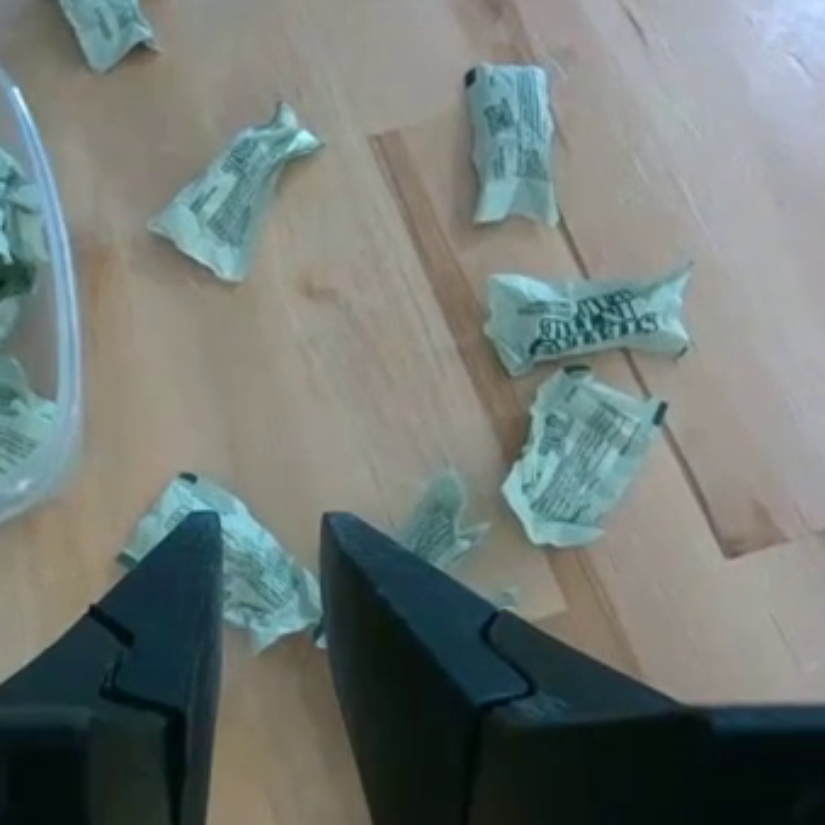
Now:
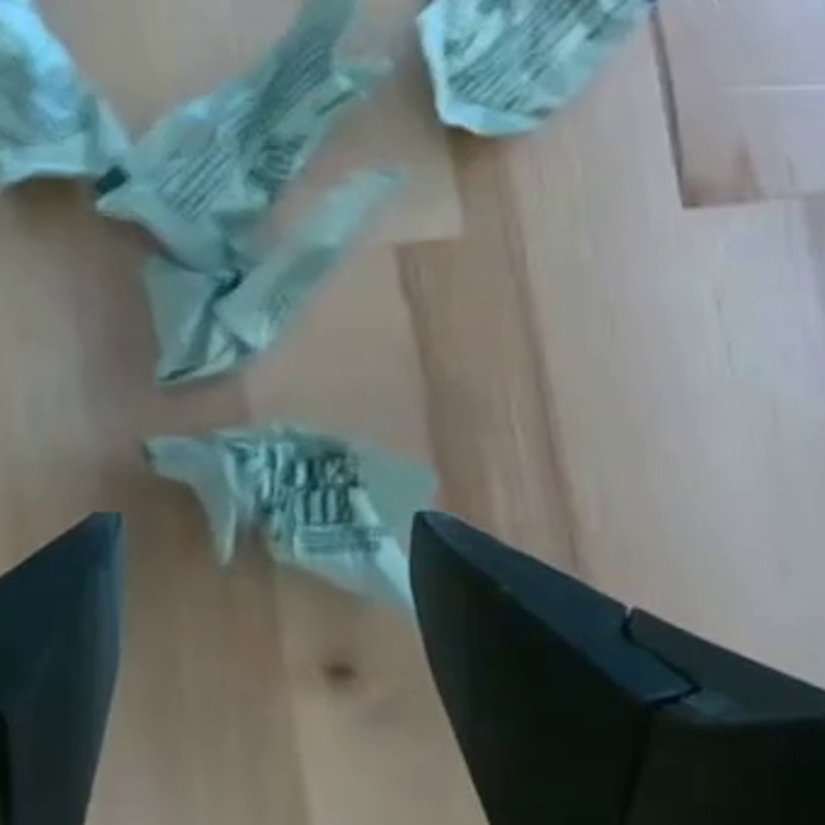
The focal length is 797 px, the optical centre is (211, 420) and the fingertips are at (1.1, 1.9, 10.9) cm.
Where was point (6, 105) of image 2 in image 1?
[246, 586]
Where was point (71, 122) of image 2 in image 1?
[289, 590]
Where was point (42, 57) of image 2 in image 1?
[260, 545]
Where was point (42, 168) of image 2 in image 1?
[283, 629]
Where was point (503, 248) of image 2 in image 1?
[598, 609]
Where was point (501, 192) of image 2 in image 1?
[587, 574]
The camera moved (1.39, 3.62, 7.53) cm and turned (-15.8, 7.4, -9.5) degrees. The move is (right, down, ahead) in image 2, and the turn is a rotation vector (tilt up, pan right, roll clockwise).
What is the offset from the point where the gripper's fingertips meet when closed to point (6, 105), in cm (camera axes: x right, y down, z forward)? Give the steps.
Match in image 1: (246, 586)
Lens distortion: small
Corrected for the turn = (246, 586) rotated by (15.8, -7.4, 9.5) degrees = (134, 360)
Parallax in y = 360 - 105 = 255 px
Pixels from centre = 360 - 420 = -60 px
Depth = (focal length × move down - pixels from centre × move ahead) / parallax = (797 × 3.62 - (-60) × 7.53) / 255 = (2885.14 - (-451.8)) / 255 = 3336.94 / 255 = 13.1 cm
Right of the camera = (x - centre x) × depth / focal length = (6 - 211) × 13.1 / 797 = -3.4 cm
Down from the camera = (y - centre y) × depth / focal length = (105 - 420) × 13.1 / 797 = -5.2 cm
Offset = (right, down, depth) - fingertips = (-3.4, -5.2, 13.1) - (1.1, 1.9, 10.9) = (-4.5, -7.1, 2.2) cm
Would closing now pinch that exact spot? no
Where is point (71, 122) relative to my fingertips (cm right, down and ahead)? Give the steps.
Match in image 1: (289, 590)
Lens distortion: small
Corrected for the turn = (289, 590) rotated by (15.8, -7.4, 9.5) degrees = (175, 370)
Parallax in y = 370 - 122 = 248 px
Pixels from centre = 370 - 420 = -50 px
Depth = (focal length × move down - pixels from centre × move ahead) / parallax = (797 × 3.62 - (-50) × 7.53) / 248 = (2885.14 - (-376.5)) / 248 = 3261.64 / 248 = 13.2 cm
Right of the camera = (x - centre x) × depth / focal length = (71 - 211) × 13.2 / 797 = -2.3 cm
Down from the camera = (y - centre y) × depth / focal length = (122 - 420) × 13.2 / 797 = -4.9 cm
Offset = (right, down, depth) - fingertips = (-2.3, -4.9, 13.2) - (1.1, 1.9, 10.9) = (-3.4, -6.8, 2.3) cm
Would closing now pinch that exact spot? no
